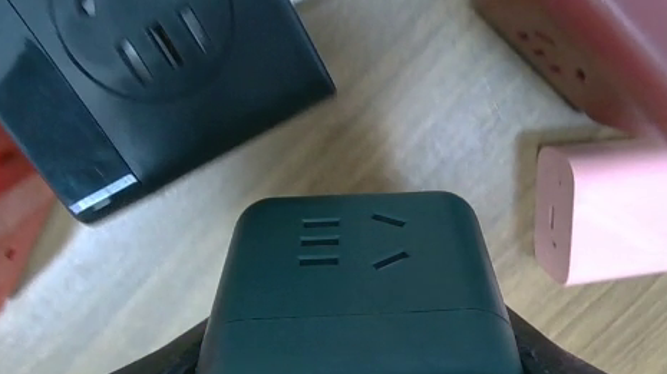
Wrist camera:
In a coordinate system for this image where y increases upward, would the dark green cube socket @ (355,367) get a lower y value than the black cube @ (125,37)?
Yes
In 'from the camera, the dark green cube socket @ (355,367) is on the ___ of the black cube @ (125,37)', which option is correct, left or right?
Right
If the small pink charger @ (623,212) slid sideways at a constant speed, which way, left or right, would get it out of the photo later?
Left
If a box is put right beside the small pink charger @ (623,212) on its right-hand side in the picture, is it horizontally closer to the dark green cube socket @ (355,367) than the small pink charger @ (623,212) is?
No
